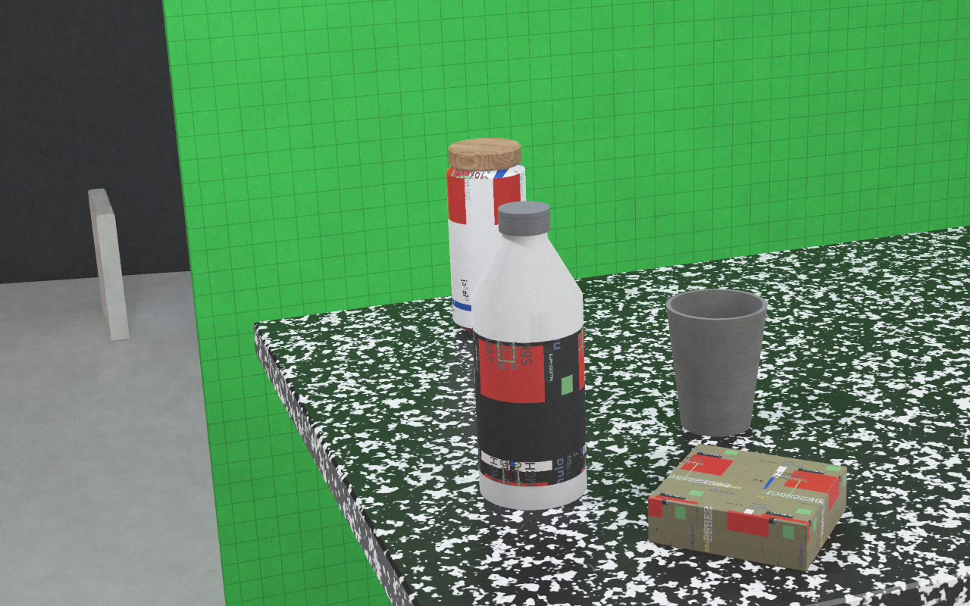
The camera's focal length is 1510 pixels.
**Range to the cup near <716, 357> (mm)? No need to be exact.**
959 millimetres.

**the depth at the bottle near <529, 368> (mm)? No need to be exact.**
863 millimetres.

**Check if the spot at pixel <623, 456> is closer to camera than the spot at pixel <685, 541>.**
Nope.

**distance camera the box near <749, 506>
Use mm. No need to be exact.**
819 millimetres.

